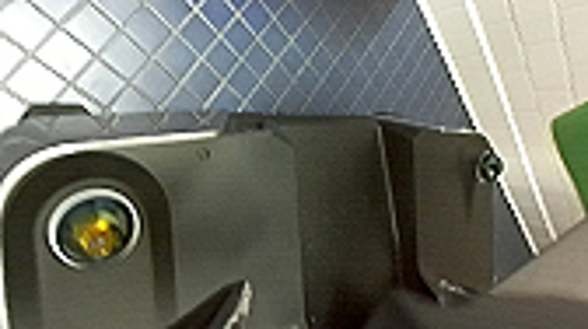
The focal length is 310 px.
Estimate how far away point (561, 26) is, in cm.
64.0
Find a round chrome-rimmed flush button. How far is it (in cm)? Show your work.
Position in the image: (96, 222)
Opposite edges: (94, 190), (94, 260)
Size in pixels = 260 - 190 = 70 px
Physical size ~ 4.7 cm
Depth = focal length * physical size / size in pixels = 310 * 4.7 / 70 = 20.8 cm
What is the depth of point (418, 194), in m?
0.424
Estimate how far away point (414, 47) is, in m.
0.800
